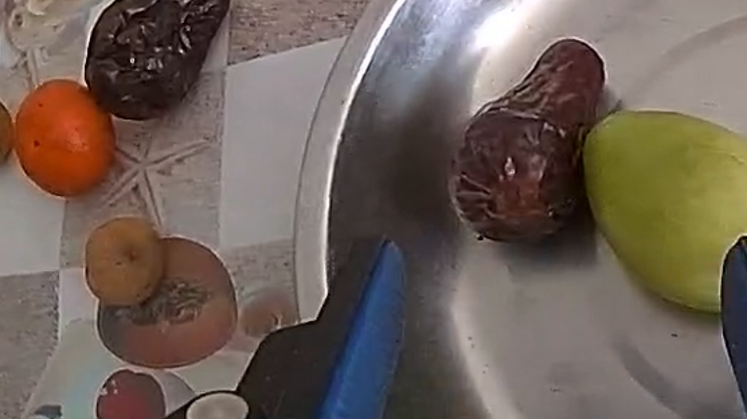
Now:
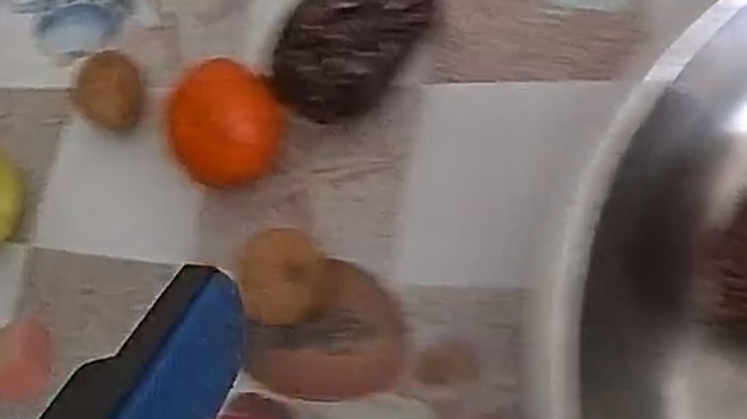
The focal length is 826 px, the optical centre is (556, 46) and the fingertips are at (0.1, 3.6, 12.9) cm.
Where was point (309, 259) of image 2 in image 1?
[144, 242]
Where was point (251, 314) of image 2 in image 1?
[105, 300]
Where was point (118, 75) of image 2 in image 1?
out of view
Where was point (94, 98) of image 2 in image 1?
out of view
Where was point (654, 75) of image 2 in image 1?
[390, 19]
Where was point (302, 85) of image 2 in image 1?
[113, 89]
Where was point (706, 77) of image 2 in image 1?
[443, 9]
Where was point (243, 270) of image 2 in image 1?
[88, 263]
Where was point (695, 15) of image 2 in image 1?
out of view
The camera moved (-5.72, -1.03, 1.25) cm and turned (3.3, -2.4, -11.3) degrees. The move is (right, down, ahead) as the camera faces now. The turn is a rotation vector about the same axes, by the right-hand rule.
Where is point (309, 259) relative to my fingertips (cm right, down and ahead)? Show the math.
Match in image 1: (144, 242)
Lens distortion: too large to triangulate
Depth by eye ≈ 20.3 cm
Right of the camera ≈ -6.4 cm
Down from the camera ≈ 5.6 cm
Offset = (right, down, depth) − fingertips = (-6.4, 5.6, 20.3) − (0.1, 3.6, 12.9) = (-6.5, 2.0, 7.4) cm
Between the fingers? no
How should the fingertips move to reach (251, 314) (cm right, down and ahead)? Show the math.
Match in image 1: (105, 300)
Lens distortion: too large to triangulate
Depth by eye ≈ 19.8 cm
Right of the camera ≈ -8.0 cm
Down from the camera ≈ 7.0 cm
Offset = (right, down, depth) − fingertips = (-8.0, 7.0, 19.8) − (0.1, 3.6, 12.9) = (-8.1, 3.4, 6.9) cm
Between the fingers? no
